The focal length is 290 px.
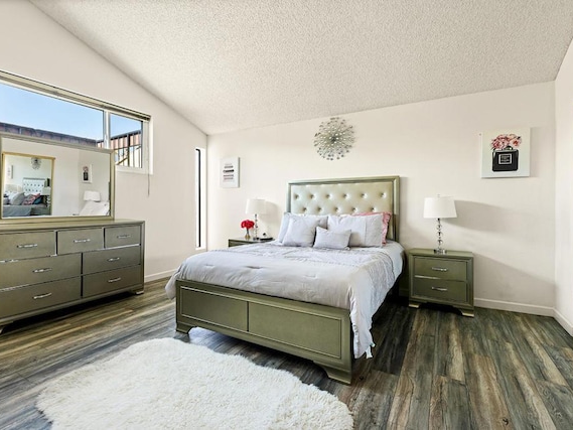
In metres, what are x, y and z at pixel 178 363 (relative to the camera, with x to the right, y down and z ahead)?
(-0.78, 1.07, 2.04)

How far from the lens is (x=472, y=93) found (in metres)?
3.41

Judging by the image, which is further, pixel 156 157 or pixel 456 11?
pixel 156 157

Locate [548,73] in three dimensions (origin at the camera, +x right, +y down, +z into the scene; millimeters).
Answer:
(2688, -1461, 3012)

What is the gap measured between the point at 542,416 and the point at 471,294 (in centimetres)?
158

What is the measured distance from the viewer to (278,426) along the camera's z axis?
1.46m

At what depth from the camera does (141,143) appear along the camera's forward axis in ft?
13.9

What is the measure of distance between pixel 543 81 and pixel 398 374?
3386 millimetres

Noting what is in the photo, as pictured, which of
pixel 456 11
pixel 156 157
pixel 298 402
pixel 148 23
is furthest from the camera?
pixel 156 157

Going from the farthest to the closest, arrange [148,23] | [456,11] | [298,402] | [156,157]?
1. [156,157]
2. [148,23]
3. [456,11]
4. [298,402]

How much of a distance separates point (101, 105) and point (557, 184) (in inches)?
214

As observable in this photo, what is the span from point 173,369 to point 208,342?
1.57 feet

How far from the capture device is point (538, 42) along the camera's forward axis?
2707 millimetres

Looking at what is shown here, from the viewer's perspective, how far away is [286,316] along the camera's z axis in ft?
6.85

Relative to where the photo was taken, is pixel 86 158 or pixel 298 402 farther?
pixel 86 158

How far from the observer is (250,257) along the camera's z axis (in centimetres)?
250

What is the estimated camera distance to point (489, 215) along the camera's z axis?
3.33 meters

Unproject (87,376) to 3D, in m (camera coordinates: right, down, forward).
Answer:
(-1.33, 1.07, 1.86)

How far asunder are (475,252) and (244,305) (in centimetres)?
280

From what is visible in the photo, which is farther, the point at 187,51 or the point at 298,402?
the point at 187,51

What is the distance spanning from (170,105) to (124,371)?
393 centimetres

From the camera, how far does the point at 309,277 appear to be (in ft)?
6.64

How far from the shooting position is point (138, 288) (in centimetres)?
363
